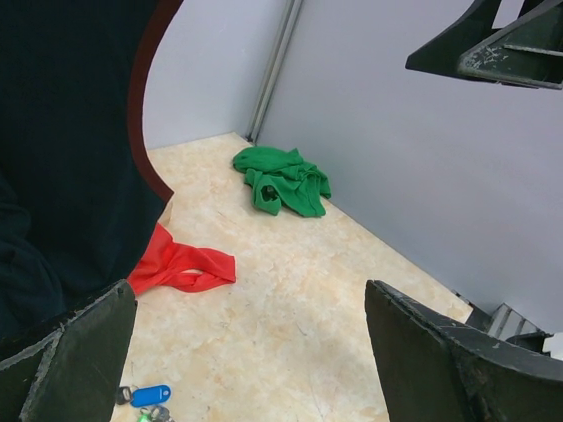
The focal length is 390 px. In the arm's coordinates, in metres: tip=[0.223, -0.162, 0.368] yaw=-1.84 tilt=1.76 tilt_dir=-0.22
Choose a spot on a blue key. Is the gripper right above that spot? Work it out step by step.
Blue key: pixel (153, 395)
Where the gripper would land: below the picture
Error right in the picture ≈ -0.037 m
Error up in the picture ≈ 0.137 m
Picture right, in the arm's axes = (cos(yaw), sin(yaw)) = (cos(-1.84), sin(-1.84)) = (-0.266, -0.964)
Picture up, in the arm's axes = (-sin(yaw), cos(yaw)) = (0.964, -0.266)
Move = error right × picture right + error up × picture up = -0.037 × (-0.266, -0.964) + 0.137 × (0.964, -0.266) = (0.142, -0.001) m
Target = tip + move = (0.223, -0.162) + (0.142, -0.001) = (0.365, -0.163) m
Distance to move = √(0.142² + (-0.001)²) = 0.142 m
Lined up (within 0.02 m)? 0.142 ≥ 0.02, so no
